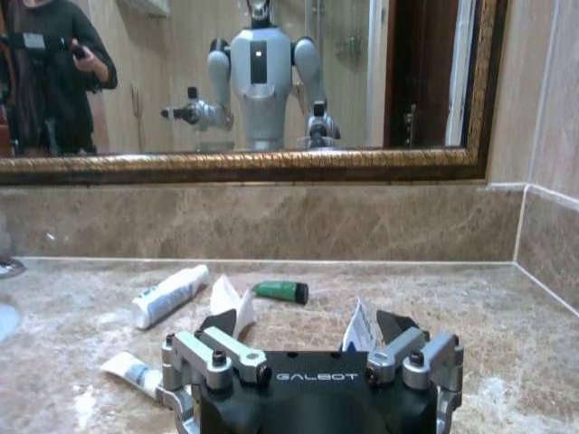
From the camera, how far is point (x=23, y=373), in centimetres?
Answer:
38.0cm.
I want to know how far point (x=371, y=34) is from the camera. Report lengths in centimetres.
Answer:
185.6cm.
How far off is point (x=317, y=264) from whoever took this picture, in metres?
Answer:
0.618m.
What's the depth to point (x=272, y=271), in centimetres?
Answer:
60.1cm.
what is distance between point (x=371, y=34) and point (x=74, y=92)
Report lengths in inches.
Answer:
68.1in.
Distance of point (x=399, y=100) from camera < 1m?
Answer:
No.
